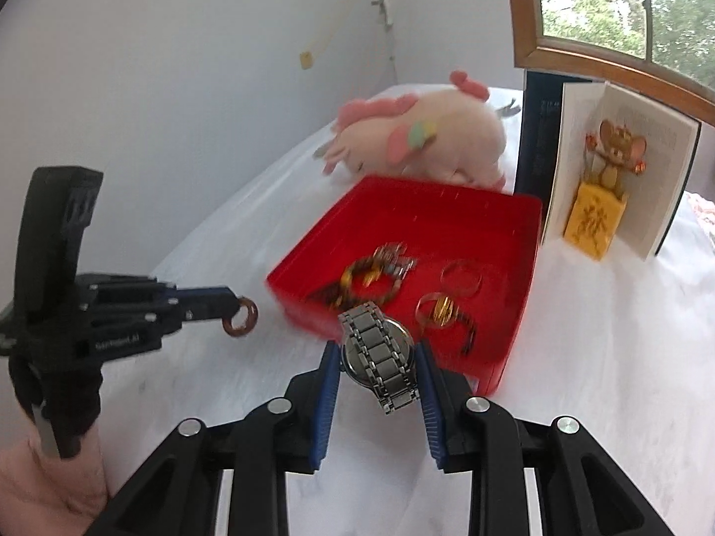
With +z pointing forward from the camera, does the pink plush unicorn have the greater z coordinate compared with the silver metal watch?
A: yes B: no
A

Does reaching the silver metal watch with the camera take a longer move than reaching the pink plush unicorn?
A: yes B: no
B

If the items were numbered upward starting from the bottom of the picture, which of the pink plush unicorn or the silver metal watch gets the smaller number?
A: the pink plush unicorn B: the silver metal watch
B

